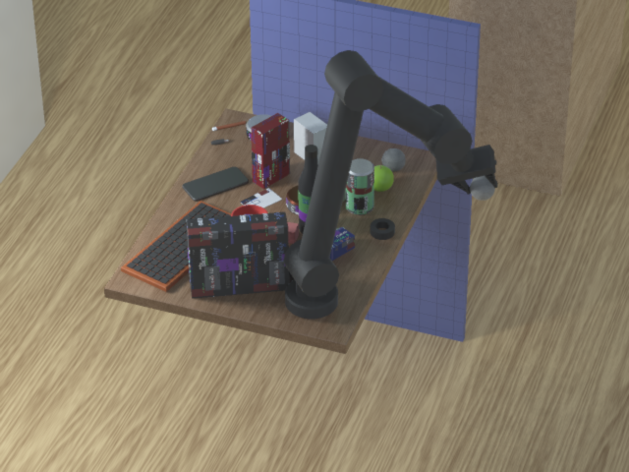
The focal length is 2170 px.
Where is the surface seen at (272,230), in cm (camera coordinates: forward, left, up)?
(476.9, 9.2, 1.2)

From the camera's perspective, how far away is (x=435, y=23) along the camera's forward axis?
209.31 inches

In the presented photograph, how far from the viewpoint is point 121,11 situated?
722.1 centimetres

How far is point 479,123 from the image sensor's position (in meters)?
6.361

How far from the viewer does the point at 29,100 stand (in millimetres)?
6561

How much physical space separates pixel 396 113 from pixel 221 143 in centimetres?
85.8

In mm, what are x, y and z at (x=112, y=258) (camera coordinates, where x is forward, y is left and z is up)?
(6212, 578, -63)

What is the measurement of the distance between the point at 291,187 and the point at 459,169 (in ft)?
1.903

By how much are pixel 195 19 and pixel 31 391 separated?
1.839 m

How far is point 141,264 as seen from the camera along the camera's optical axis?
4.932m

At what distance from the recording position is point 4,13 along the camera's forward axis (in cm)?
626.0

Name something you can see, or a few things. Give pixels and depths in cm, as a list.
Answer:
- card (262,199): 514.4 cm
- can (360,187): 503.8 cm

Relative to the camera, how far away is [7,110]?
6.421m

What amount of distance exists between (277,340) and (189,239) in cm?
122.0

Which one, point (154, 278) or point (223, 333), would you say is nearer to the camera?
point (154, 278)

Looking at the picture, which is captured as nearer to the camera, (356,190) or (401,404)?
(356,190)

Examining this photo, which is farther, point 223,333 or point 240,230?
point 223,333

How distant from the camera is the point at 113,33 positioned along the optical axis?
711.5 cm
